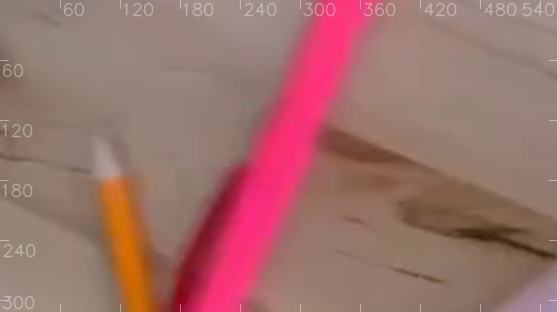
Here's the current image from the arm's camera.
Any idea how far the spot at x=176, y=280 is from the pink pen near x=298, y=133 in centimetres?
They're about 4.8 cm apart.

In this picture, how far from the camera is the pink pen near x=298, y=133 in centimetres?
Maybe 15.5 cm.

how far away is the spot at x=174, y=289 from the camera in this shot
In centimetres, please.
17.0 cm.

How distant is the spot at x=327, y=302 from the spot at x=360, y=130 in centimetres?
About 3.9 cm.

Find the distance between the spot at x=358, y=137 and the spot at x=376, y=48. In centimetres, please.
Roughly 1.8 cm.

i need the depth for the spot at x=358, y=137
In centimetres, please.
The depth is 15.4 cm.

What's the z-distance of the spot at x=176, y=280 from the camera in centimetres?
Approximately 17.0 cm.

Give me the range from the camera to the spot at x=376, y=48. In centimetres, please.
Maybe 15.1 cm.

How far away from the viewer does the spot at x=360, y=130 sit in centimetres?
15.4 cm, roughly.

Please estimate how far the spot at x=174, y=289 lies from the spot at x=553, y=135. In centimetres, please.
Around 8.8 cm, point to point.

